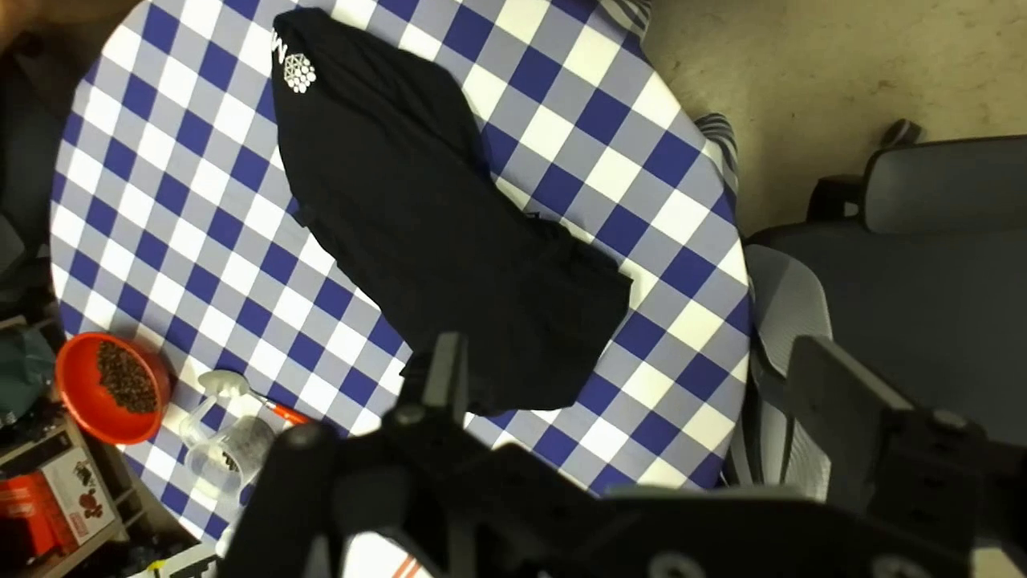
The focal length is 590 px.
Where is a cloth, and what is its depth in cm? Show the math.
Location: (476, 270)
Edge pixels: (275, 39), (581, 386)
Size in the image = sqrt((581 - 275)^2 + (386 - 39)^2) = 463 px
Physical size: about 51.0 cm
Depth = focal length * physical size / size in the image = 590 * 51.0 / 463 = 65.0 cm
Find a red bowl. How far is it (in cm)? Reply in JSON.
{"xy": [119, 426], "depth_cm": 84.5}
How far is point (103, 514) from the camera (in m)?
1.925
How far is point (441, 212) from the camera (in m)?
0.646
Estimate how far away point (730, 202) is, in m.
0.616
